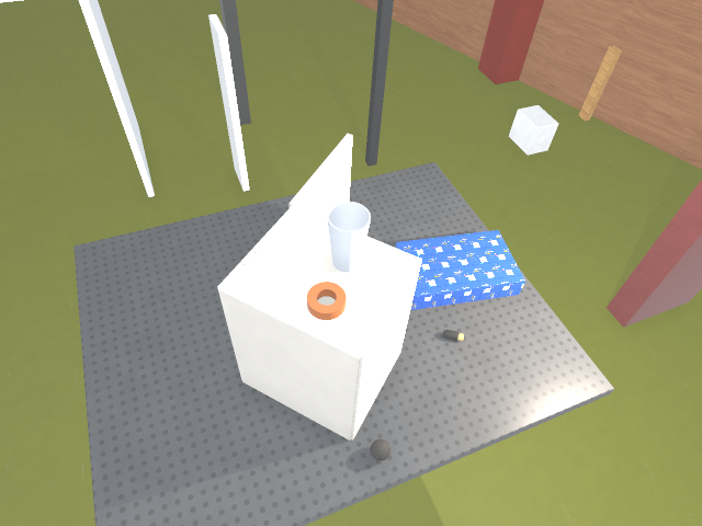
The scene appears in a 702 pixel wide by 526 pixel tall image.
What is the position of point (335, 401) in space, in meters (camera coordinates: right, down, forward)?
(-0.029, 0.250, 0.904)

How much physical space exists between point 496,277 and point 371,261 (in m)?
0.465

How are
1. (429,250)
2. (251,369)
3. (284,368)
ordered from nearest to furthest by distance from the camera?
(284,368) → (251,369) → (429,250)

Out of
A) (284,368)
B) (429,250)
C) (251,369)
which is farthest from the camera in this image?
(429,250)

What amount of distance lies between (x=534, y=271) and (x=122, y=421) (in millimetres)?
2104

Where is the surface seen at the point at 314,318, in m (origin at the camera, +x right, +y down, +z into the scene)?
(-0.058, 0.088, 0.796)

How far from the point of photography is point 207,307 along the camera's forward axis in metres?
1.193

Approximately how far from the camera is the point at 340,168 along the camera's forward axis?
112.1 cm

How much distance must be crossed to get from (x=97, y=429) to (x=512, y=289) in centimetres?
96.8

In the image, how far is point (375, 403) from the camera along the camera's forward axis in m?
1.053

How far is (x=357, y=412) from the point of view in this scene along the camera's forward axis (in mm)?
907

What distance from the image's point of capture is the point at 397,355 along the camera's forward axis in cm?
110.8

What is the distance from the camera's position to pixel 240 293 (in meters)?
0.822

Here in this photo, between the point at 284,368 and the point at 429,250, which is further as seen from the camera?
the point at 429,250

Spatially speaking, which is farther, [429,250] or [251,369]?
[429,250]

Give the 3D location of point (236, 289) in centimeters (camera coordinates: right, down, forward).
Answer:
(-18.8, 4.4, 82.6)

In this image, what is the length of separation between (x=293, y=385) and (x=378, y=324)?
25.5cm

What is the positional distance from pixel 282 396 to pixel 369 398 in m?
0.179

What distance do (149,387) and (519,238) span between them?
2155 mm

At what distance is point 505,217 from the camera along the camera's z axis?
9.200 ft

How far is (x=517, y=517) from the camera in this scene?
179.5cm

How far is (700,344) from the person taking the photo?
7.574ft
